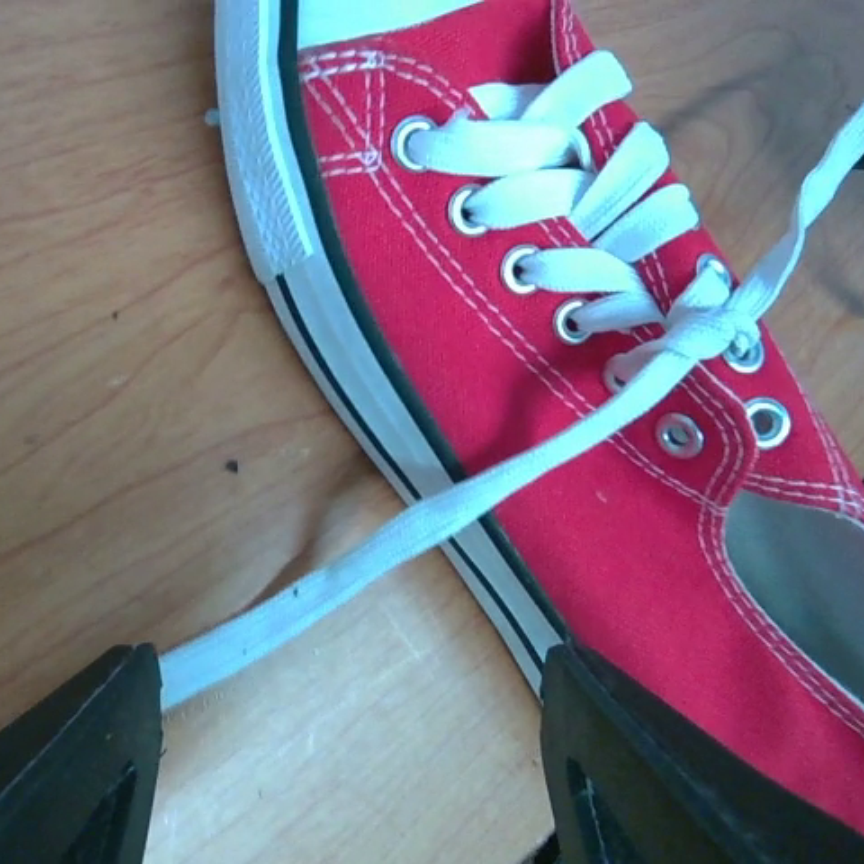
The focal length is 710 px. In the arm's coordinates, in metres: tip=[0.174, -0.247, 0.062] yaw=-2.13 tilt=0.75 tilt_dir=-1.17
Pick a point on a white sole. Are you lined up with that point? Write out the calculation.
White sole: at (269, 188)
Spot straight below the gripper: (229, 645)
Offset right in the picture ~ -0.002 m
Offset up in the picture ~ 0.087 m
Picture right, in the arm's axes = (cos(yaw), sin(yaw)) = (cos(-2.13), sin(-2.13)) = (-0.531, -0.848)
Picture up, in the arm's axes = (-sin(yaw), cos(yaw)) = (0.848, -0.531)
Move = offset right * picture right + offset up * picture up = -0.002 * (-0.531, -0.848) + 0.087 * (0.848, -0.531) = (0.075, -0.045) m
Goal = tip + move = (0.174, -0.247) + (0.075, -0.045) = (0.249, -0.292) m
Length of the move = sqrt(0.075**2 + (-0.045)**2) = 0.087 m
Lined up (within 0.02 m)? 0.087 >= 0.02, so no
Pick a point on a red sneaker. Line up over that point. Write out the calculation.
Red sneaker: at (485, 260)
Spot straight below the gripper: (229, 645)
Offset right in the picture ~ 0.038 m
Offset up in the picture ~ 0.075 m
Picture right, in the arm's axes = (cos(yaw), sin(yaw)) = (cos(-2.13), sin(-2.13)) = (-0.531, -0.848)
Picture up, in the arm's axes = (-sin(yaw), cos(yaw)) = (0.848, -0.531)
Move = offset right * picture right + offset up * picture up = 0.038 * (-0.531, -0.848) + 0.075 * (0.848, -0.531) = (0.043, -0.072) m
Goal = tip + move = (0.174, -0.247) + (0.043, -0.072) = (0.217, -0.319) m
Length of the move = sqrt(0.043**2 + (-0.072)**2) = 0.084 m
Already lined up (within 0.02 m)? 0.084 >= 0.02, so no
